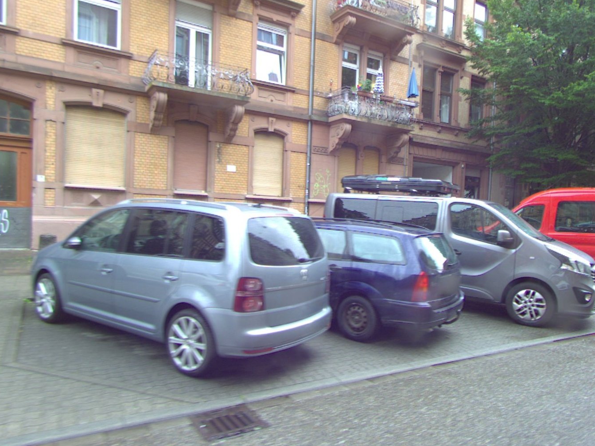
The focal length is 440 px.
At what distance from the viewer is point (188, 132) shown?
45.7ft

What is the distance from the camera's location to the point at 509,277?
7.05 metres

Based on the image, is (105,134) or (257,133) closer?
(105,134)

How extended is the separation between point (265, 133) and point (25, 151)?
716 centimetres

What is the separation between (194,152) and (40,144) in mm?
4208

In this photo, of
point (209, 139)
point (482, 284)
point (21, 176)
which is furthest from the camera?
point (209, 139)

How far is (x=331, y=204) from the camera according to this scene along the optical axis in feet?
28.8

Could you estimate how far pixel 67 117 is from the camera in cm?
1223

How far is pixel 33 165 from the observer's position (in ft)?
38.4

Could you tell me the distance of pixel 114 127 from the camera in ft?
42.1

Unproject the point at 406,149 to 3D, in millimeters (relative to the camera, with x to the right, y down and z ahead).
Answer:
(4571, -2965, 18365)

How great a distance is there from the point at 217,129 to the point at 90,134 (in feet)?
12.2

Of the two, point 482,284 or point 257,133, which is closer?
point 482,284

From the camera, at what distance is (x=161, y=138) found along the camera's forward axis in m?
13.3

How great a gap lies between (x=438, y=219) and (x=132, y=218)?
5041 mm

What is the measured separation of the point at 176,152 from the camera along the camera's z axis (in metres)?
13.8

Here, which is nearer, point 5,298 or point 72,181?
point 5,298

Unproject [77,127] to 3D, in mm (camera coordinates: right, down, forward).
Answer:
(-6170, -2559, 12394)

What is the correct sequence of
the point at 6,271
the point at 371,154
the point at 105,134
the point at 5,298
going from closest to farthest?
the point at 5,298, the point at 6,271, the point at 105,134, the point at 371,154

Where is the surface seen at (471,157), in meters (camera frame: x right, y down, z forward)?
(8.14, -2.98, 20.38)

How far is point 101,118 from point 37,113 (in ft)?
5.16

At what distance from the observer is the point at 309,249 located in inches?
184

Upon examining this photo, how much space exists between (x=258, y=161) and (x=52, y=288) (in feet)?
33.7
